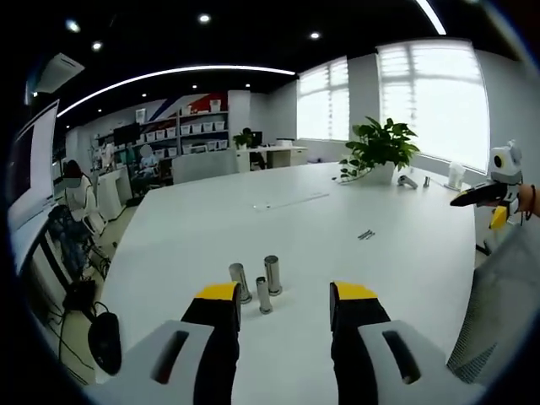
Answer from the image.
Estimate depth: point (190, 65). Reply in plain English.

Point (190, 65) lies at roughly 247.9 centimetres from the camera.

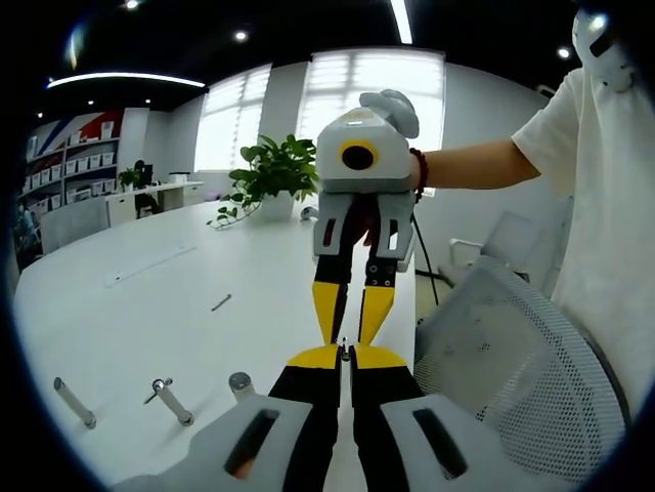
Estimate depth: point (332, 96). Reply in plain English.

Point (332, 96) lies at roughly 220.4 centimetres from the camera.

